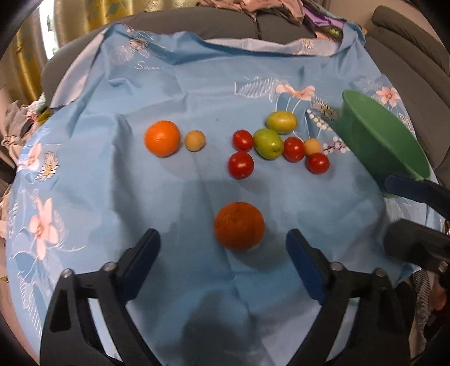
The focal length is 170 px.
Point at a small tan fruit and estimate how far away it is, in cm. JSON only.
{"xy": [195, 140], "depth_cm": 19.9}
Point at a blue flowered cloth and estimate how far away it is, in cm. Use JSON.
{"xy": [168, 93], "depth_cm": 23.3}
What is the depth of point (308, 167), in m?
0.197
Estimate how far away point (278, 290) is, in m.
0.104
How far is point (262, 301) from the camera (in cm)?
9.8
